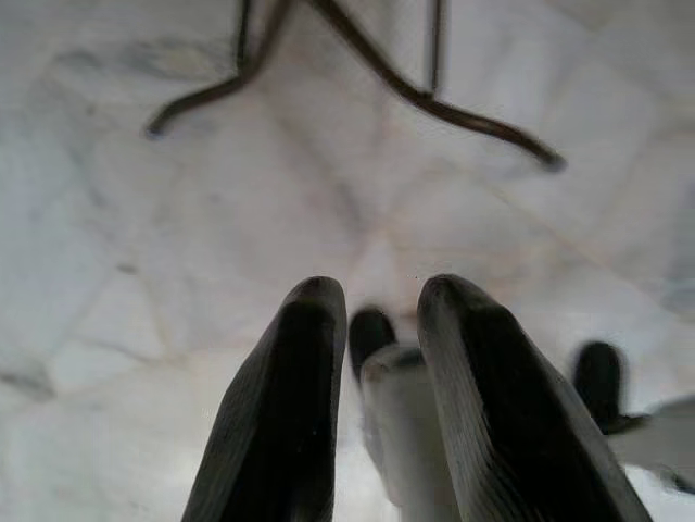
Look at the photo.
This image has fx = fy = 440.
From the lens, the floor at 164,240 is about 0.719 metres away.
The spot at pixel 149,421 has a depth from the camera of 0.672 metres.
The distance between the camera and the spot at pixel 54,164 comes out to 0.820 metres.
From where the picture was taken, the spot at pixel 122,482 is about 0.669 metres away.
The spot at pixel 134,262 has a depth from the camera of 0.718 metres.
